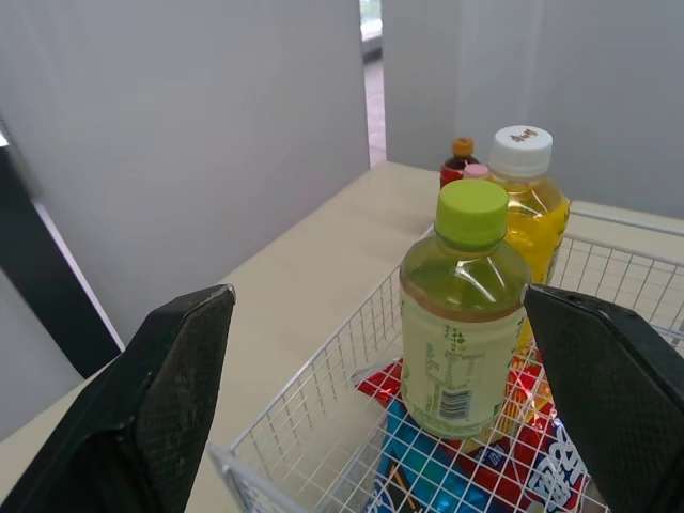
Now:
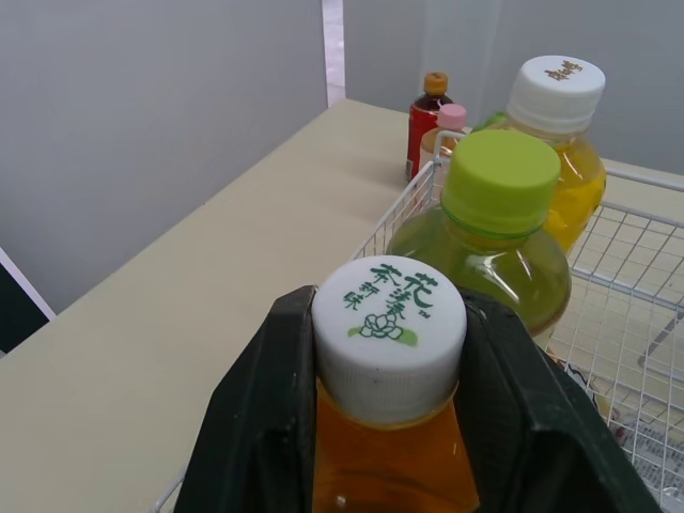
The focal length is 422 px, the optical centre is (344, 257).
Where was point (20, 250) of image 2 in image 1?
[104, 288]
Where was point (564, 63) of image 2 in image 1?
[526, 130]
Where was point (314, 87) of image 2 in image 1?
[357, 151]
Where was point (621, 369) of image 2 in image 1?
hidden
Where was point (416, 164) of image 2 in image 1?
hidden
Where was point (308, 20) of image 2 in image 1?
[352, 95]
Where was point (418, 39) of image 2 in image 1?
[450, 108]
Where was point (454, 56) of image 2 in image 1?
[484, 121]
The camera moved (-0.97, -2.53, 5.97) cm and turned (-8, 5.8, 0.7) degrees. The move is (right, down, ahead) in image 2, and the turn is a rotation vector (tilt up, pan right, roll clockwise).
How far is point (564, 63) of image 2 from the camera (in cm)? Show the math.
Match in image 1: (526, 130)
Lens distortion: small
Corrected for the turn = (526, 130) rotated by (8, -5.8, -0.7) degrees = (483, 67)
Shift in x = 483 - 564 = -81 px
Pixels from centre = 483 - 344 = 139 px
Depth = (focal length * move right - pixels from centre * move ahead) / shift = (422 * (-0.97) - 139 * 5.97) / (-81) = (-409.34 - 829.83) / (-81) = -1239.17 / (-81) = 15.3 cm
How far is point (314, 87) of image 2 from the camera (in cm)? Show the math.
Match in image 1: (357, 151)
Lens distortion: small
Corrected for the turn = (357, 151) rotated by (8, -5.8, -0.7) degrees = (312, 85)
Shift in x = 312 - 314 = -2 px, too small to triangulate
Depth: about 98.1 cm
